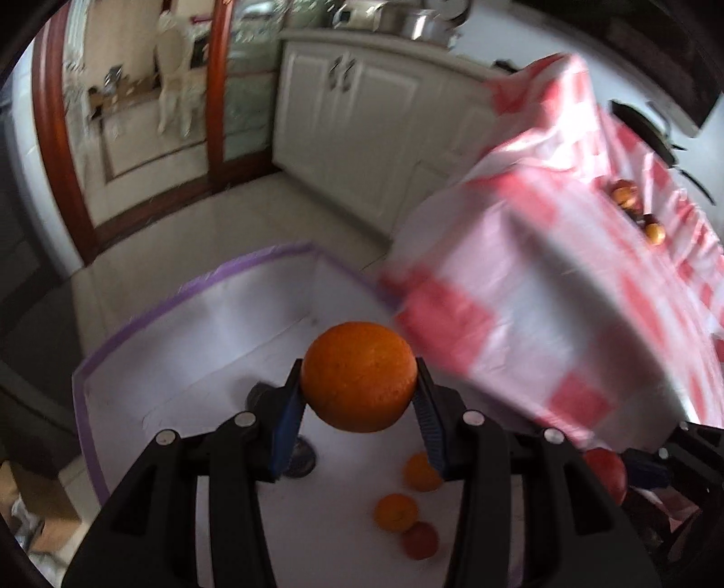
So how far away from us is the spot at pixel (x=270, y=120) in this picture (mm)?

1231 millimeters

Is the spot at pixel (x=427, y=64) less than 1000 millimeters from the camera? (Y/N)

Y

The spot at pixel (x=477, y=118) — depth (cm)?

57.7 centimeters

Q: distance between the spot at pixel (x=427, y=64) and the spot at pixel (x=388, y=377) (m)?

0.847 meters

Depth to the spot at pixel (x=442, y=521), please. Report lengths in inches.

7.8 inches

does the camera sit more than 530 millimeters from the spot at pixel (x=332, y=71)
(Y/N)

Y

